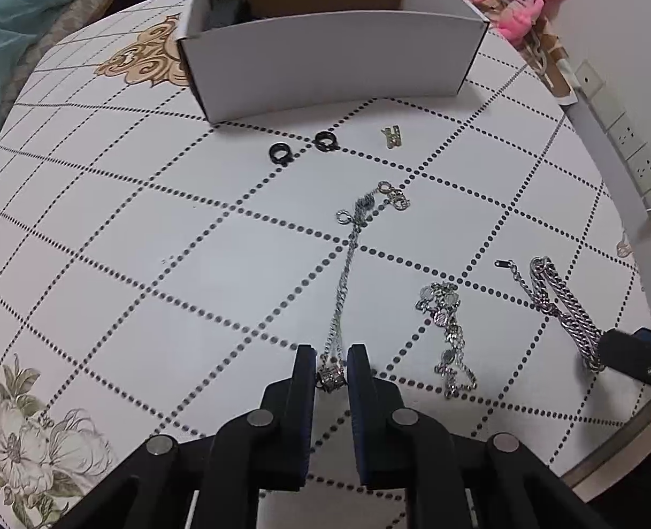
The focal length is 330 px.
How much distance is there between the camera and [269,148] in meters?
0.181

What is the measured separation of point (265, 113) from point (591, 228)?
241 mm

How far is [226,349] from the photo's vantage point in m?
0.148

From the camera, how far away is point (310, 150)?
0.186 metres

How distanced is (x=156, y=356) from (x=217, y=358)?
33 mm

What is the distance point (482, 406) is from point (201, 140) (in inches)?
8.76

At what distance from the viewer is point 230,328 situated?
151 mm

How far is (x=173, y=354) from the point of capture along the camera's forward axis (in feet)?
0.477

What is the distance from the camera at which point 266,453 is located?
0.065 meters

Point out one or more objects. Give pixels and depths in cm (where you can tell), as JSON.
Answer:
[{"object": "table", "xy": [122, 236], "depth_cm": 16.5}, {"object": "charm bracelet", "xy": [451, 333]}, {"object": "white box", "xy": [326, 60], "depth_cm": 16.3}, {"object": "gold clasp", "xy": [392, 135], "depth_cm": 18.9}]

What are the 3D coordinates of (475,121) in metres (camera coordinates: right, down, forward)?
(0.107, -0.102, 0.201)

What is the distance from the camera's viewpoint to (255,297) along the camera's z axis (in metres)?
0.156

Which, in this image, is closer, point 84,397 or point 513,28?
point 84,397

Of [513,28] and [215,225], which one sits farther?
[513,28]

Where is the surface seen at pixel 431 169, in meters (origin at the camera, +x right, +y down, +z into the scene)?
(0.063, -0.057, 0.184)

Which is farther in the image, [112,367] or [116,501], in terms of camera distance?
[112,367]

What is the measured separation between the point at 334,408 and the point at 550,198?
7.52 inches

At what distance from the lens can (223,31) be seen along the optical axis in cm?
12.8
